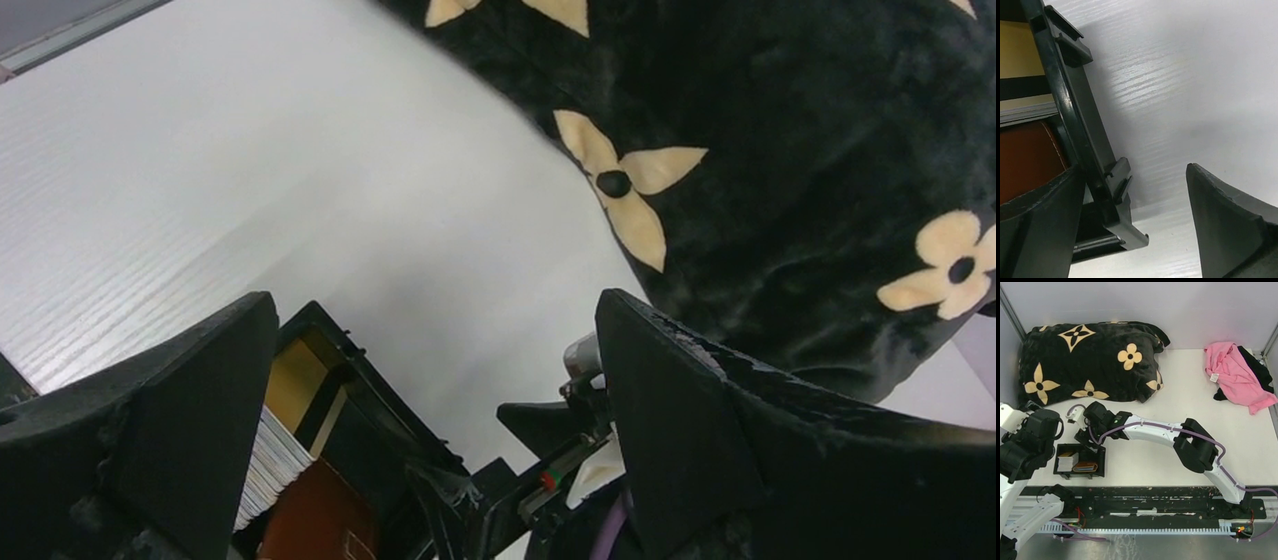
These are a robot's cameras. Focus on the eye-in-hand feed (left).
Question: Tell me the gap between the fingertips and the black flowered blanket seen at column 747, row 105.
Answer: I estimate 13.7 inches.

